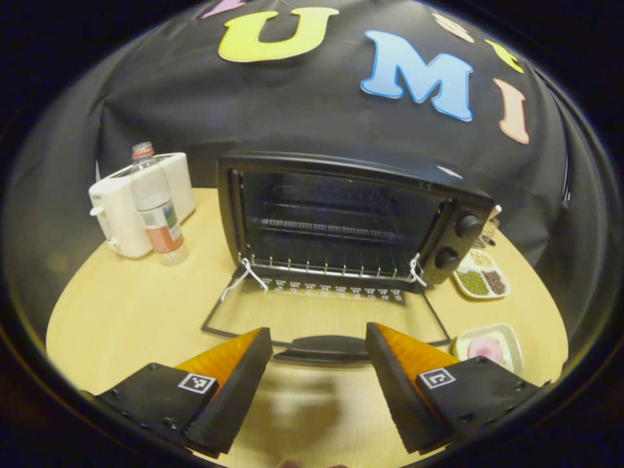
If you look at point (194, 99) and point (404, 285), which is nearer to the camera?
point (404, 285)

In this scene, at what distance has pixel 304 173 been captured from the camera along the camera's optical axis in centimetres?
19.7

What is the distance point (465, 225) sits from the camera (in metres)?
0.210

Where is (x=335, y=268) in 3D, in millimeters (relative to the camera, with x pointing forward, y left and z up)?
(307, -35, -58)

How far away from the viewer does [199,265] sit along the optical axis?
0.314 m

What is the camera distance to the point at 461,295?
0.942 ft

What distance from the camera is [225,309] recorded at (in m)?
0.249

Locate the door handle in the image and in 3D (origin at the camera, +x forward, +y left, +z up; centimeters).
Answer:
[324, 348], at (21.0, -1.4, -15.2)

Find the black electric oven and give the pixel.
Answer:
[350, 221]

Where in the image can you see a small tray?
(509, 341)

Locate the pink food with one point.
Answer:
(485,349)

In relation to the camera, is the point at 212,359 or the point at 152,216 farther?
the point at 152,216

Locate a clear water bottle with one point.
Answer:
(158, 208)

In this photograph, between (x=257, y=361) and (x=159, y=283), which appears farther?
(x=159, y=283)

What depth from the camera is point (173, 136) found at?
471 millimetres

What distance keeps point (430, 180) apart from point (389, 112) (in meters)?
0.413

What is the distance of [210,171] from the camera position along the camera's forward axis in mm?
566

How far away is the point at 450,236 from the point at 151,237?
1.463ft

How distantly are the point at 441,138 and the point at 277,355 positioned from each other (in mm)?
682

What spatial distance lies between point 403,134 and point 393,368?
60.6 centimetres

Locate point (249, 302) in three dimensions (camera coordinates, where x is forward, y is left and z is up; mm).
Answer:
(264, 87, -107)

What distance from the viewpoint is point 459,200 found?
200mm

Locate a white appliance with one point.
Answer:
(119,214)
